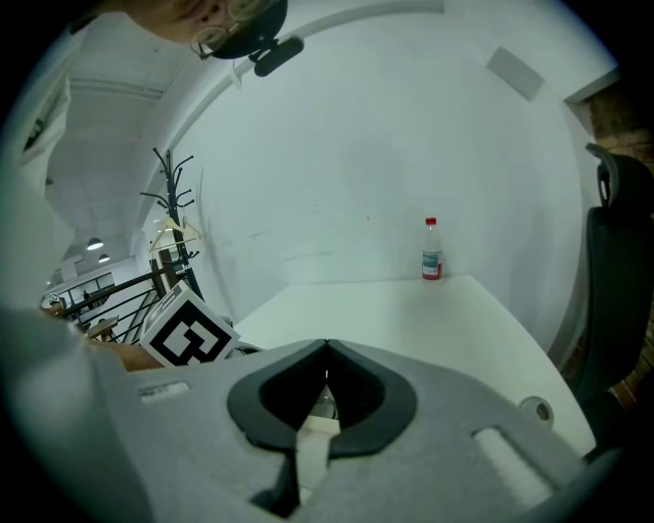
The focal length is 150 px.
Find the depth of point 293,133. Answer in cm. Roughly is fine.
~57 centimeters
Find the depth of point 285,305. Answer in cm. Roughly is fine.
~57 centimeters
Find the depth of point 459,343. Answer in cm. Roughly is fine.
~23 centimeters
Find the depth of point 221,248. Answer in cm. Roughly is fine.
~95 centimeters
